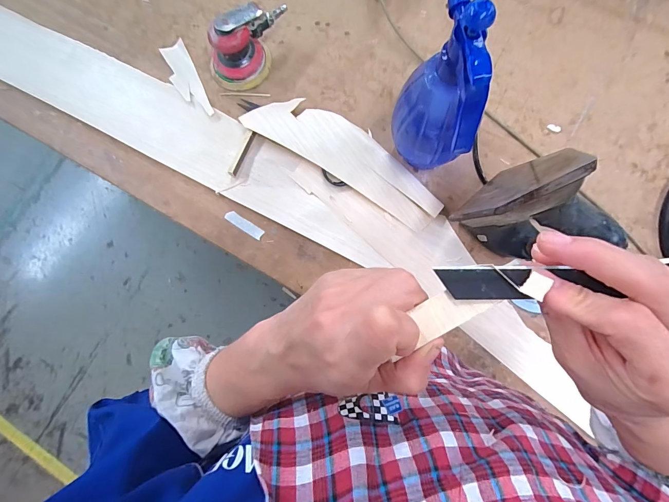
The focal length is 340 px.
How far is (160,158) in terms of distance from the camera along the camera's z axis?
63.2 cm

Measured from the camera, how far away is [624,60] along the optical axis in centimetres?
62.6

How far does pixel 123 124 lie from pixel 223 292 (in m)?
0.83

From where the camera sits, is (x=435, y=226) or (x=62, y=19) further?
(x=62, y=19)

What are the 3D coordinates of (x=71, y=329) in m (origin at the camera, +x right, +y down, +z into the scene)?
(-1.044, 0.313, 1.368)

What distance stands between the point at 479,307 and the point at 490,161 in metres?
0.52

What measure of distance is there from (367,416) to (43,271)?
168.0 centimetres

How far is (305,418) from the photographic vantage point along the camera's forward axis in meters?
0.22

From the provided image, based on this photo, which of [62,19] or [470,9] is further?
[62,19]

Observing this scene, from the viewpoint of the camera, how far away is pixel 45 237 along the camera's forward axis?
4.625 feet

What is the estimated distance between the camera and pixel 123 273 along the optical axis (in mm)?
1406

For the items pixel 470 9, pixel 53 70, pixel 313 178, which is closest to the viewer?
pixel 470 9

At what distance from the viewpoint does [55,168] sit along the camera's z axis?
4.623 feet

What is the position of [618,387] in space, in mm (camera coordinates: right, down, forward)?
(139, 67, 168)

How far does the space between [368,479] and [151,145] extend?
0.66m

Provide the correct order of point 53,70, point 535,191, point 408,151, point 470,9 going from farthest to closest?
point 53,70
point 408,151
point 535,191
point 470,9

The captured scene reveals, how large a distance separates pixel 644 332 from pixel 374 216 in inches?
18.23

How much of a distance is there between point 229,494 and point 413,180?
0.52 meters

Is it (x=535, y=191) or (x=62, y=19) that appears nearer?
(x=535, y=191)

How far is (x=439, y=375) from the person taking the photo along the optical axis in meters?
0.30

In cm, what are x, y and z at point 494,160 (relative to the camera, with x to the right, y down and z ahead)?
(28.3, -16.0, 61.1)

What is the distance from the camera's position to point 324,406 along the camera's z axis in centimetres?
22.7

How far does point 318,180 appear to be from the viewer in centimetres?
61.1
